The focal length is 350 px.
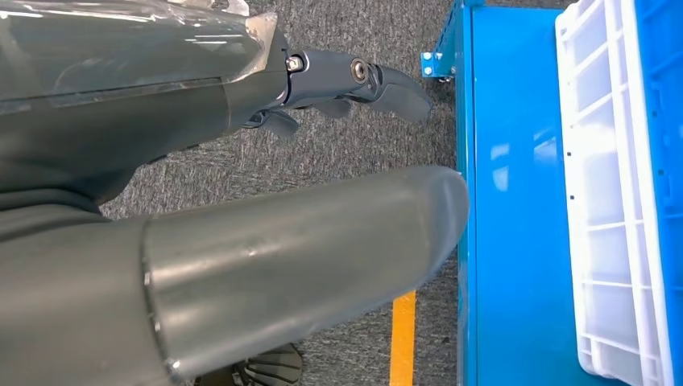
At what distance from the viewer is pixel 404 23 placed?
0.714m

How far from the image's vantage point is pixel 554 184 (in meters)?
0.408

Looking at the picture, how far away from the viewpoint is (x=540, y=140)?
1.368ft

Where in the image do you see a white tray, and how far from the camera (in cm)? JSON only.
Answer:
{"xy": [604, 193], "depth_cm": 35.4}

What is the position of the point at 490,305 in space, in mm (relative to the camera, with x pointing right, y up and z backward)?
(164, -121, -382)

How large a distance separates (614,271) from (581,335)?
8.5 cm

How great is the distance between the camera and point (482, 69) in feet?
1.413

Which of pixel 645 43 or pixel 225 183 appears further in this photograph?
pixel 225 183

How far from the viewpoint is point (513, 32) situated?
0.442 metres

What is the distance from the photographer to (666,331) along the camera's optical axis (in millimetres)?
269

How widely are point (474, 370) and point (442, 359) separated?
257 mm

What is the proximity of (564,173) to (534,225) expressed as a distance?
0.076 m

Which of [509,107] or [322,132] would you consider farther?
[322,132]

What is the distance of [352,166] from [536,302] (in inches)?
15.09

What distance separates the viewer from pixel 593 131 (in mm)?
373

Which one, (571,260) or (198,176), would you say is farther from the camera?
(198,176)

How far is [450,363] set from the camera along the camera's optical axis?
60.3 cm

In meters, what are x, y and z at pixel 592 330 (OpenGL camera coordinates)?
(0.262, -0.141, -0.360)
